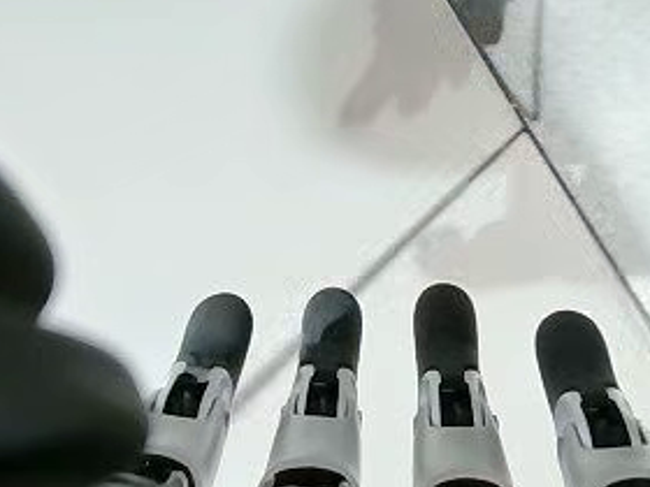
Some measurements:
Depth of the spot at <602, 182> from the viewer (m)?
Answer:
Approximately 0.553m.
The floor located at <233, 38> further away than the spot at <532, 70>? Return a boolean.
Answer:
False
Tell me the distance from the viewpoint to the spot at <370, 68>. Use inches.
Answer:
Approximately 16.0in.
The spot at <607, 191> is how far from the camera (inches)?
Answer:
Approximately 21.8in.
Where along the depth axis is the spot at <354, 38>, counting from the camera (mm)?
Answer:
Approximately 408mm.
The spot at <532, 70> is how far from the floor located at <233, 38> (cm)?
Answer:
Approximately 28.9cm.
